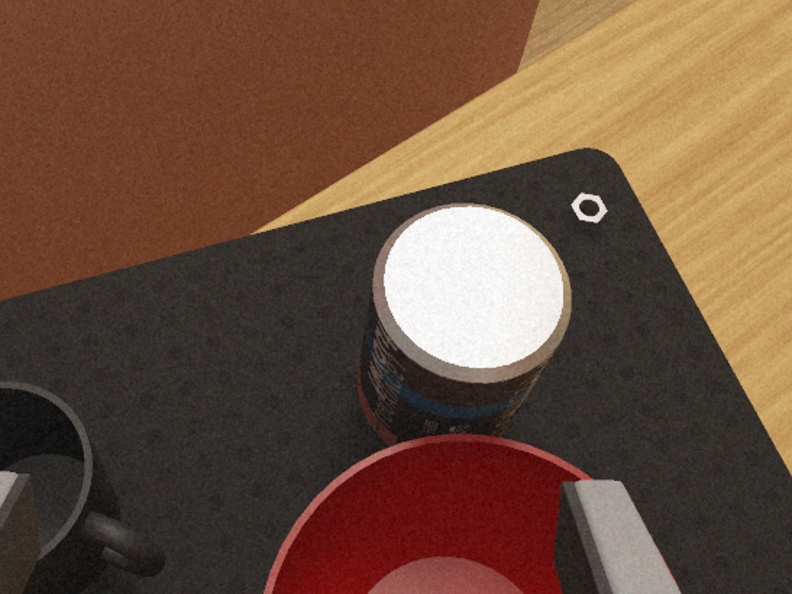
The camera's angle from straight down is 26 deg.
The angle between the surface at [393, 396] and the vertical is 0 deg.
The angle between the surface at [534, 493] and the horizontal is 72 deg.
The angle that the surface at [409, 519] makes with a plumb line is 36 deg.
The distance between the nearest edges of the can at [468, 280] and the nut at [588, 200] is 8.0 cm.
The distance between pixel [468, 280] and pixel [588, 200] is 16.7 cm.
